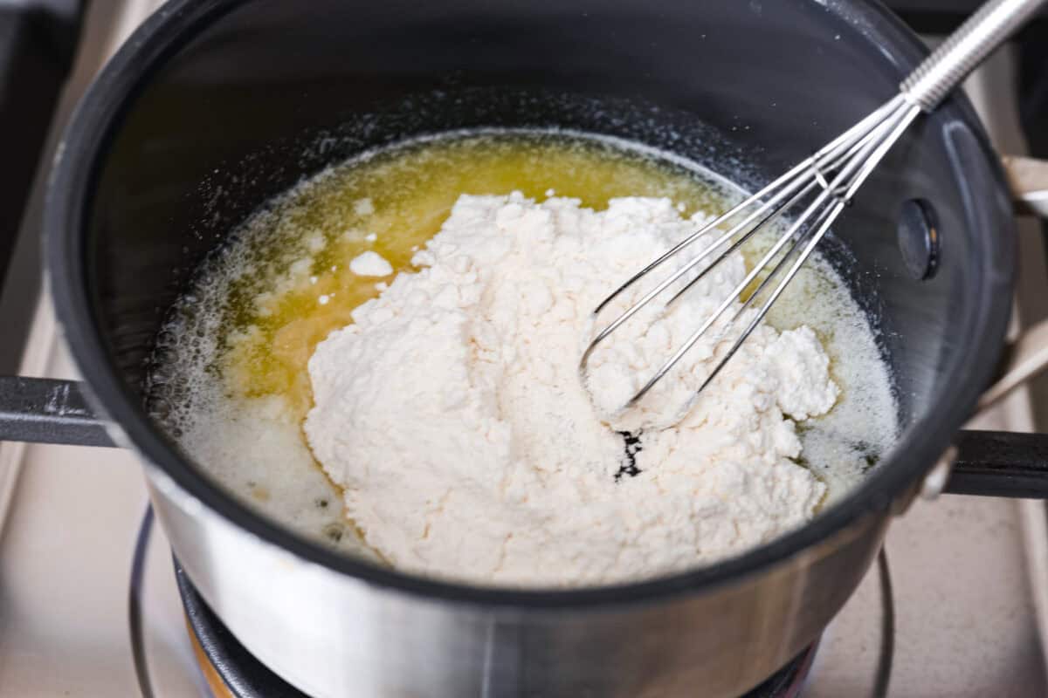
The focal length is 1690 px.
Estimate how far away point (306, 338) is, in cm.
34.6
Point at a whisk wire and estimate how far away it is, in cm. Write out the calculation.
Location: (765, 211)
Endpoints: (582, 368), (910, 105)
Span in the image = sqrt((910 - 582)^2 + (368 - 105)^2) = 420 px
Actual span: about 7.9 cm
Depth = focal length * actual span / span in the image = 1690 * 7.9 / 420 = 31.8 cm
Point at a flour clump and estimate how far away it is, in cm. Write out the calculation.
Location: (526, 420)
Endpoints: (313, 378), (823, 411)
Span in the image = sqrt((823 - 313)^2 + (411 - 378)^2) = 511 px
Actual span: about 9.7 cm
Depth = focal length * actual span / span in the image = 1690 * 9.7 / 511 = 32.1 cm
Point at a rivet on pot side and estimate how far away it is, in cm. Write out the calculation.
Location: (919, 237)
Endpoints: (915, 199), (923, 279)
Span in the image = sqrt((923 - 915)^2 + (279 - 199)^2) = 80 px
Actual span: about 1.5 cm
Depth = focal length * actual span / span in the image = 1690 * 1.5 / 80 = 31.7 cm
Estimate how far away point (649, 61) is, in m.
0.358
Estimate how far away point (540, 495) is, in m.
0.307
